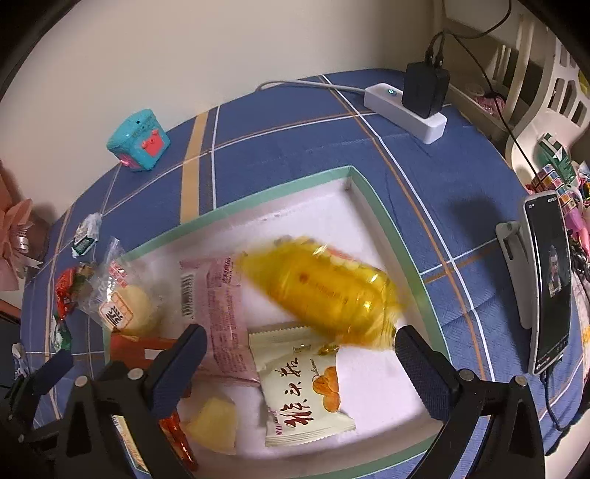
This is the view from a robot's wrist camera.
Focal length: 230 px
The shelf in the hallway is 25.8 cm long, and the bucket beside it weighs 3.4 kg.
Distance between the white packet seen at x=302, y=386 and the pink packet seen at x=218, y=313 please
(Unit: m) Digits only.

0.074

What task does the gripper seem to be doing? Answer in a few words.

Handling packaged snacks in a tray

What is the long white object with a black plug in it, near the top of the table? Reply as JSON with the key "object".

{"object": "power strip"}

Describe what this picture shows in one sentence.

A black two-fingered gripper reaches over a white tray with a green rim that holds several wrapped snacks, on a table with a blue striped cloth, with a phone on a stand to the right.

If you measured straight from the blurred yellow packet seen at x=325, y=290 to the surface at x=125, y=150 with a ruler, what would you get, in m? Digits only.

0.350

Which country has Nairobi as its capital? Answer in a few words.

Kenya

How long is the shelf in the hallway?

The shelf in the hallway is 25.8 cm long.

